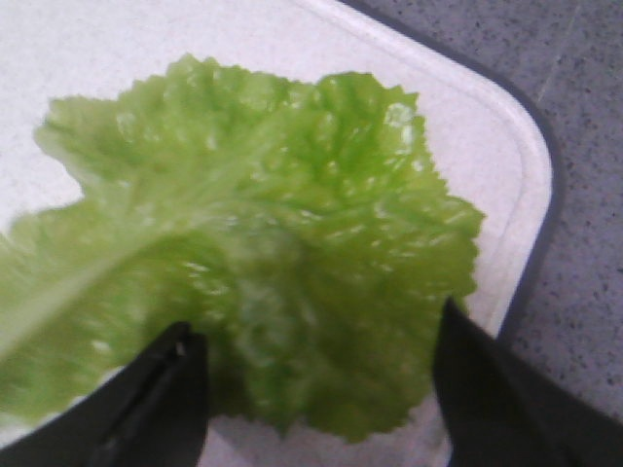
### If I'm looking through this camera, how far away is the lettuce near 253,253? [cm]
Roughly 12 centimetres

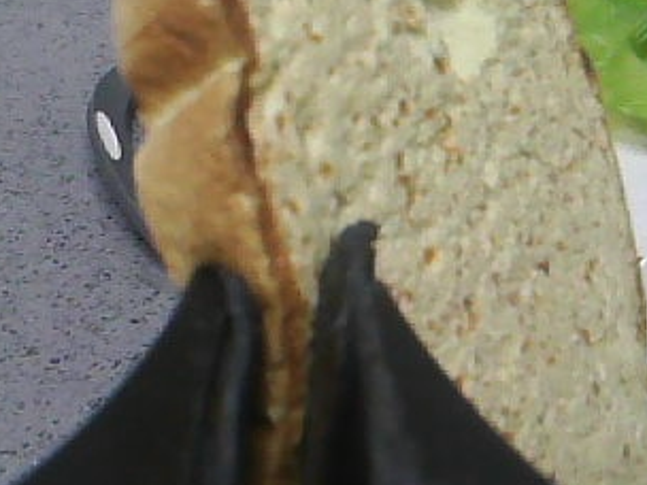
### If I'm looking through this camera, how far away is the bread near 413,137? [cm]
Roughly 14 centimetres

